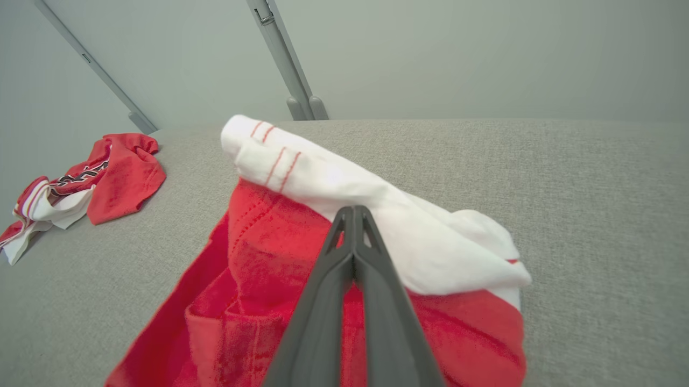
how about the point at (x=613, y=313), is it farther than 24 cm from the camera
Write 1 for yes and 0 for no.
0

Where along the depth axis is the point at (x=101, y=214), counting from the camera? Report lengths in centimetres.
It's roughly 30.5 cm from the lens.

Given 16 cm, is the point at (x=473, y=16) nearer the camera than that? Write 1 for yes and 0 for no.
0

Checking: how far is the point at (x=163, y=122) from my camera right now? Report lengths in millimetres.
Roughly 1093 mm.

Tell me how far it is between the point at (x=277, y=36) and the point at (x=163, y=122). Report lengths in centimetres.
Best guess: 80.1 cm.

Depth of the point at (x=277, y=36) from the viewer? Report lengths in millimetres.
It's 576 mm away.

